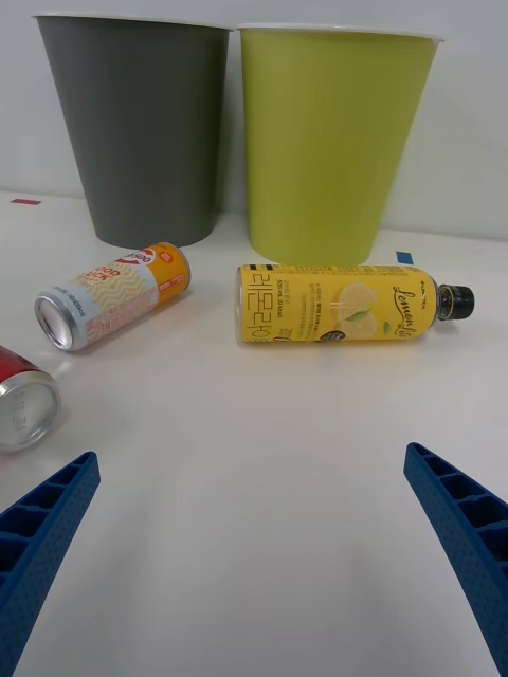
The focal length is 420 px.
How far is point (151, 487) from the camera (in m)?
0.24
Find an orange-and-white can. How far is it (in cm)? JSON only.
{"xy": [111, 295], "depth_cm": 33.0}
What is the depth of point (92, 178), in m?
0.47
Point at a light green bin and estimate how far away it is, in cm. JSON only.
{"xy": [328, 149], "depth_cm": 39.9}
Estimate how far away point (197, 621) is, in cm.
18.3
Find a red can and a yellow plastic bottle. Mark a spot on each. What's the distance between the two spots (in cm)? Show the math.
Red can: pixel (22, 402), depth ≈ 23.8 cm
Yellow plastic bottle: pixel (339, 304), depth ≈ 32.6 cm
Difference across the image ≈ 21.1 cm
Depth difference = 32.6 - 23.8 = 8.8 cm
Total distance = √(difference across the image² + depth difference²) = √(21.1² + 8.8²) = 22.9 cm
